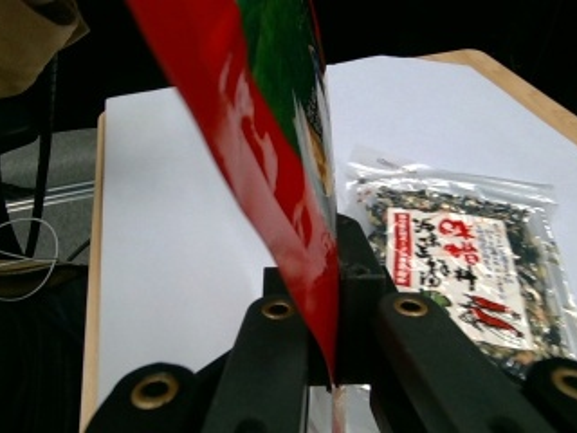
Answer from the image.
Point <545, 40> lies at roughly 130.6 cm from the camera.
The depth at point <437, 296> is 28.5 cm.
The distance from the camera to point <215, 349> is 27.9 cm.
The distance from the camera to point <449, 165> comes out to 41.2 cm.
Of point <455, 253> and point <190, 36>, the more distant from the viewpoint is point <455, 253>.
The photo places point <505, 210> at a depth of 34.9 cm.
